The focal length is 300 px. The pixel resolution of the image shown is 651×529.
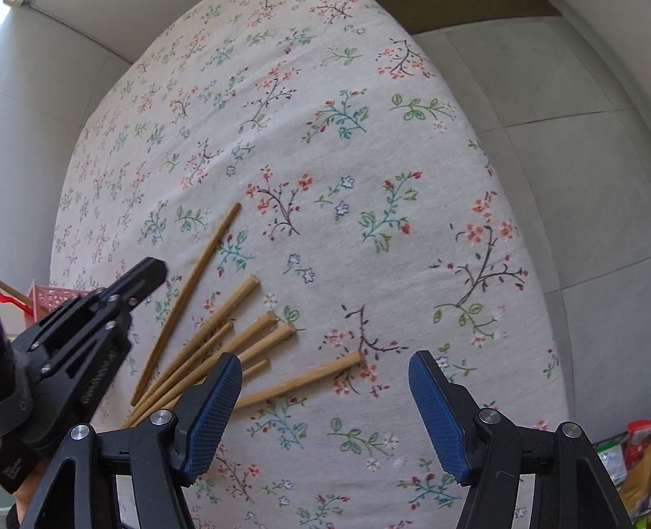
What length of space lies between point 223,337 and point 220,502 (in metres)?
0.159

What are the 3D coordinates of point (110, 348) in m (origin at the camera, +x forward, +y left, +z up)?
(0.119, 0.108, -0.037)

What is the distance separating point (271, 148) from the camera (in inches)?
8.31

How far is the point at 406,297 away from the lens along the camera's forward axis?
0.542 feet

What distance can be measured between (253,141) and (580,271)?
1.625 feet

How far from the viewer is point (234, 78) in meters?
0.250

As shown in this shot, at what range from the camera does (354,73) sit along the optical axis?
0.194 metres

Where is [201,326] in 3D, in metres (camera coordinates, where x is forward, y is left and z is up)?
(0.221, 0.098, -0.040)

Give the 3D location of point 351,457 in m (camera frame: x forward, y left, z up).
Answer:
(0.167, -0.015, -0.116)

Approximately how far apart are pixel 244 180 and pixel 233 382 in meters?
0.173

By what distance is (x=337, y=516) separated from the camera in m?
0.164

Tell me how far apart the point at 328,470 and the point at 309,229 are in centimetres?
16.0

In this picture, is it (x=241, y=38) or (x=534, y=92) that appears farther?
(x=534, y=92)

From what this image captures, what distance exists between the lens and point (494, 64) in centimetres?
43.7

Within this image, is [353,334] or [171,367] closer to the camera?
[353,334]

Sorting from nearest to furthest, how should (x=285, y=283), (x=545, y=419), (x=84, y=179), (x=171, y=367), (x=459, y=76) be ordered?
(x=545, y=419) → (x=285, y=283) → (x=171, y=367) → (x=84, y=179) → (x=459, y=76)

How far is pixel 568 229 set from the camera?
37.6cm

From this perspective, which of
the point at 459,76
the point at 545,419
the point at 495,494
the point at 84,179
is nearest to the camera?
the point at 495,494

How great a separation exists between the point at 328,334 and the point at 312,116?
153 mm

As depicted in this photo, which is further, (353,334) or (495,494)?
(353,334)

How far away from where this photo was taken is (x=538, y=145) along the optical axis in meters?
0.402

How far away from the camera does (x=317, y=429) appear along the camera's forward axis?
178mm

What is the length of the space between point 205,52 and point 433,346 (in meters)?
0.399
